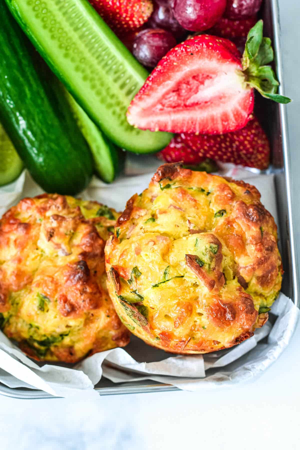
Input: Measure the width of the egg muffin at (x=194, y=262) from the image. In centimetres, please. Number only.
Output: 6.0
Input: Which is the closer of the two, the egg muffin at (x=194, y=262) or the strawberry green leafy stem?
Output: egg muffin
Input: Planning a pinch grasp on the purple grape at (x=152, y=46): how wide is it in centimetres? Number only.
Output: 1.7
Input: How far should the jaws open to grab the halved strawberry at (x=205, y=87) in centimetres? Number only.
Output: 3.8
Input: Report the longest visible dimension of the strawberry green leafy stem. In centimetres, please. Number only.
Output: 2.8
